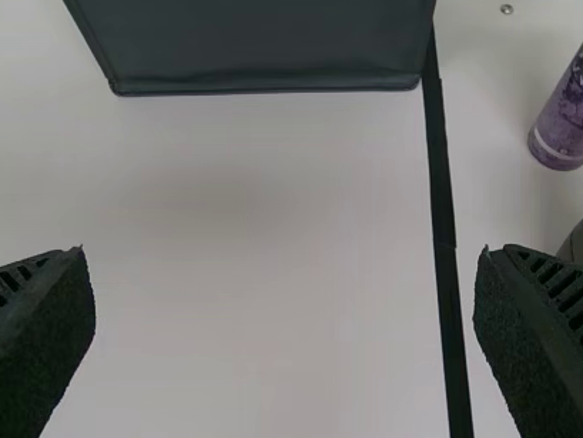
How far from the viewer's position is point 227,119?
526 millimetres

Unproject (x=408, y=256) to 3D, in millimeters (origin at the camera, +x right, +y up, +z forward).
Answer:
(97, -31, 461)

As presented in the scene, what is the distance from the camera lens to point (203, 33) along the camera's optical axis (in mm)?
469

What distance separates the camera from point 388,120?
52.0cm

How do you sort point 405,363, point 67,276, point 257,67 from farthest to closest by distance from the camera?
point 257,67, point 405,363, point 67,276

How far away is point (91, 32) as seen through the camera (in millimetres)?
465

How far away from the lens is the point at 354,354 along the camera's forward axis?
16.84 inches

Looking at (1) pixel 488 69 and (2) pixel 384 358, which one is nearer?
(2) pixel 384 358

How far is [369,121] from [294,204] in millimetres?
110

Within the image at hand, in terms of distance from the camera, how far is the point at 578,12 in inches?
22.54

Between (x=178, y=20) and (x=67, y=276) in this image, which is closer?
(x=67, y=276)

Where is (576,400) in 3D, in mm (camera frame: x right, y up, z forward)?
(37, -24, 70)

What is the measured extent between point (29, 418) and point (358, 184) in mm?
418

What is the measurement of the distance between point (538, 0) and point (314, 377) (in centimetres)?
45.7

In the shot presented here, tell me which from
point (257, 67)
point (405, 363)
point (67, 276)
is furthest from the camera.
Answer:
point (257, 67)

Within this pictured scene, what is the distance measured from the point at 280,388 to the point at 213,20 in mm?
293

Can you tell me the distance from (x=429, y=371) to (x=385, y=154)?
19.5 cm

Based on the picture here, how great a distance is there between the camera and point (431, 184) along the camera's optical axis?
0.49 meters

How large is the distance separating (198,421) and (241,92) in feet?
0.97

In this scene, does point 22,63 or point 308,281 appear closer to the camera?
point 308,281

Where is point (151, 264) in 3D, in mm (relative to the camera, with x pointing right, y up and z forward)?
(-114, -37, 466)

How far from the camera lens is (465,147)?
0.51 metres

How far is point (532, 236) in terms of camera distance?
0.47m
